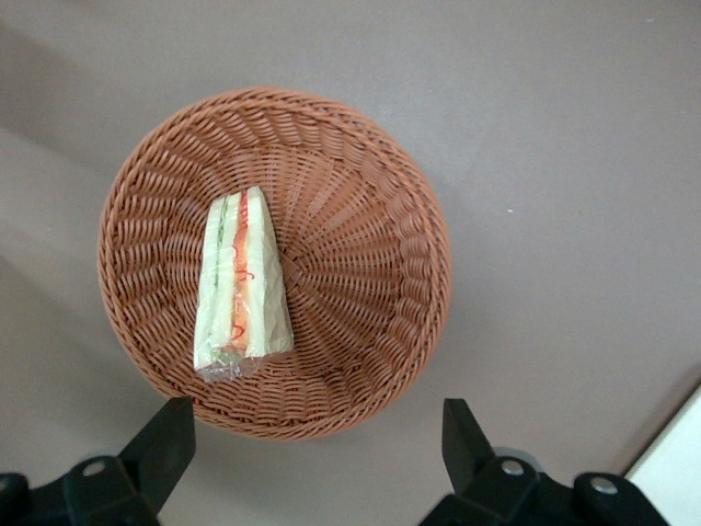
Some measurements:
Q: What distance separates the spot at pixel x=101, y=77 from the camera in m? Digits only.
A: 0.373
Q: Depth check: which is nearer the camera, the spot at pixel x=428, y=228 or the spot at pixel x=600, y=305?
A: spot at pixel x=428, y=228
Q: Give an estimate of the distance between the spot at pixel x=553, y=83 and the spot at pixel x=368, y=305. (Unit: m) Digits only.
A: 0.245
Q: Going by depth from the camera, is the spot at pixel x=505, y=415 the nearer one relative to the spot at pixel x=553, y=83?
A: No
